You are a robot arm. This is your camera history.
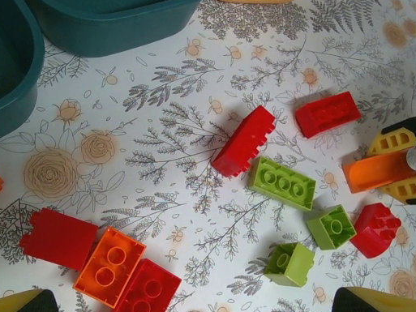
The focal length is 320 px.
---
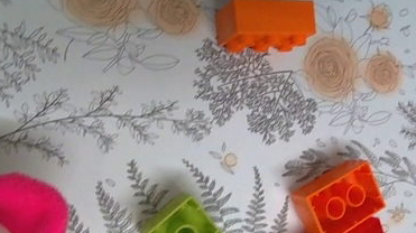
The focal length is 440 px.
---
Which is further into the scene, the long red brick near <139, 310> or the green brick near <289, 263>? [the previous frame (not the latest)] green brick
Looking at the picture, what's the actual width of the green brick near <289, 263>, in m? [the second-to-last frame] 0.036
